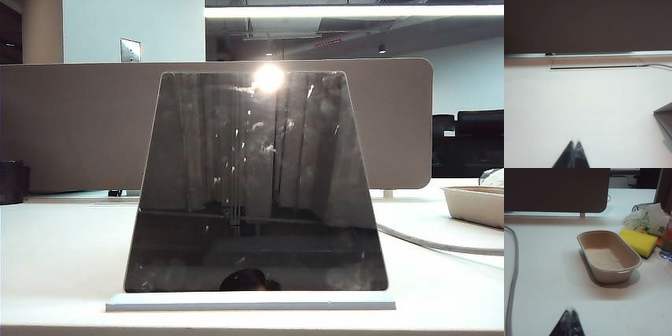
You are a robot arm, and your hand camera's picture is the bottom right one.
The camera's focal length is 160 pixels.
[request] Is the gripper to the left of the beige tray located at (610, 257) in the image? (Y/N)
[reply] Y
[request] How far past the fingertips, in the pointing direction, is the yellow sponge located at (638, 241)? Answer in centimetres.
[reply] About 31.7 centimetres
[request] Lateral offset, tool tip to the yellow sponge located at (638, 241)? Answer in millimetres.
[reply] Right by 149 millimetres
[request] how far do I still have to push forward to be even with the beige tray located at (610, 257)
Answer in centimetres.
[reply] About 28.9 centimetres
